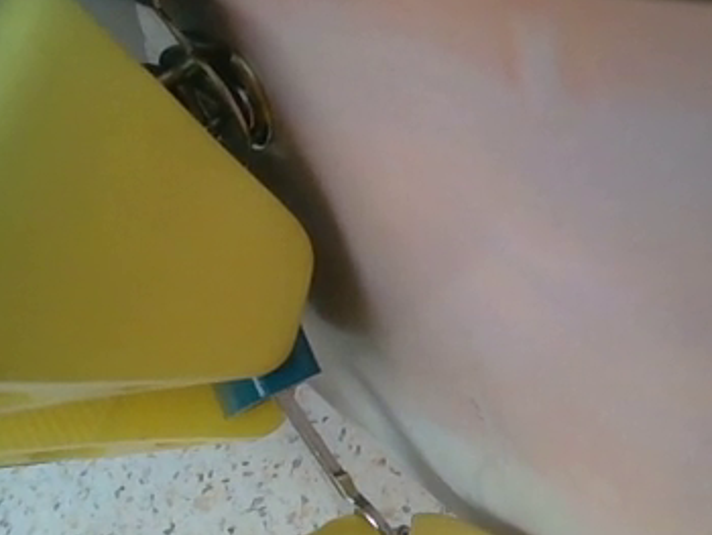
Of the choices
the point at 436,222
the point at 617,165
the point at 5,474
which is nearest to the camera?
the point at 617,165

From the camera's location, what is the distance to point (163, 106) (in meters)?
0.067

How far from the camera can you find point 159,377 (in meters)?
0.067

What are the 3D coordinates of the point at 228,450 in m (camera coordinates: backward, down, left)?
(-0.227, 0.052, 0.036)

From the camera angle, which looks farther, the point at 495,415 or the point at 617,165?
the point at 495,415

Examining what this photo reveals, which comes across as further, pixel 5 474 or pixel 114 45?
pixel 5 474

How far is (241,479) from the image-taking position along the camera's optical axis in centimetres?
22.0

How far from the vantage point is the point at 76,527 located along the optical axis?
23.5cm

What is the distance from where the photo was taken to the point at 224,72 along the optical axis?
8.6 centimetres

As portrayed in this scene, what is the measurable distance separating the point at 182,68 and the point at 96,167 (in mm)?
28

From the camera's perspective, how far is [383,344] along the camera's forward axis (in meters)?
0.091

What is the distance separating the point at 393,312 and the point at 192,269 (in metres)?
0.024

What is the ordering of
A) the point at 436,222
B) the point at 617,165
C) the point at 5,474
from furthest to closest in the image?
the point at 5,474 > the point at 436,222 > the point at 617,165

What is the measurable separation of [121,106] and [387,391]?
0.049m

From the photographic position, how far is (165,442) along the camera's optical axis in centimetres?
9.8

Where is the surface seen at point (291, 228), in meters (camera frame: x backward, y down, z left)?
(-0.079, -0.004, 0.006)

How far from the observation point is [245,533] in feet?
0.688

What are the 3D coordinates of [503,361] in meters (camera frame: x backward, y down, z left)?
(-0.070, 0.008, -0.013)

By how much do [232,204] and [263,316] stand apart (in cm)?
1.1

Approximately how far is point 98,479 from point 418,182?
0.204 meters

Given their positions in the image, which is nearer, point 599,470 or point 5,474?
point 599,470

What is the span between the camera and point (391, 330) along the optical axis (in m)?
0.087

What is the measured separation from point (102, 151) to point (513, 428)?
0.144 ft
